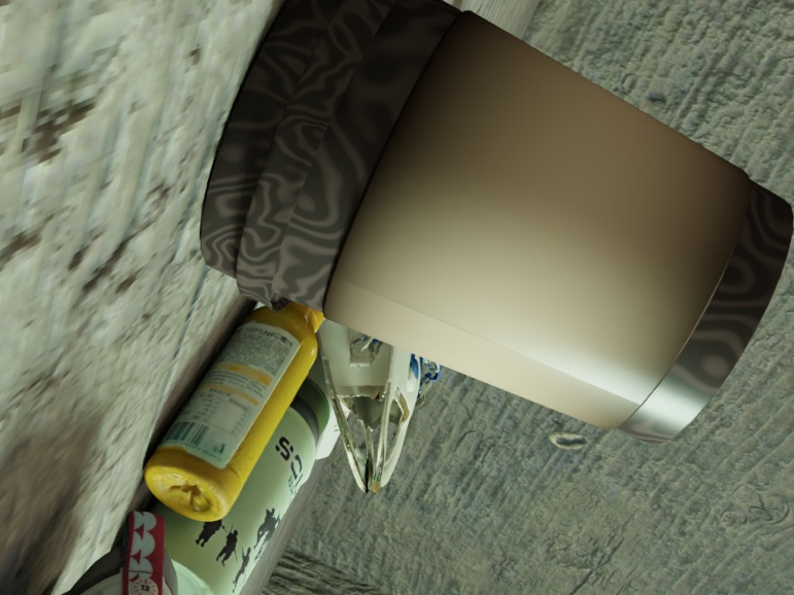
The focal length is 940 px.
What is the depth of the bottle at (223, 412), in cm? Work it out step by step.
Edges: (305, 305), (176, 512)
Actual size ~ 14.9 cm
Apparent size = sqrt((305 - 176)**2 + (512 - 305)**2) = 244 px
Distance = focal length * actual size / apparent size = 940 * 14.9 / 244 = 57.4 cm
